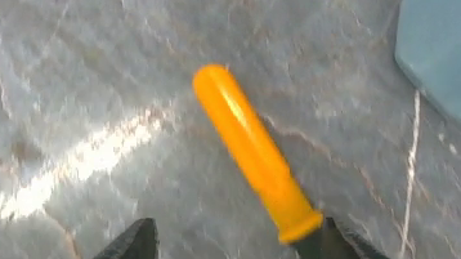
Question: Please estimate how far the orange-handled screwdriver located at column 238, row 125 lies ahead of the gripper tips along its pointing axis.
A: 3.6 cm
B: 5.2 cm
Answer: B

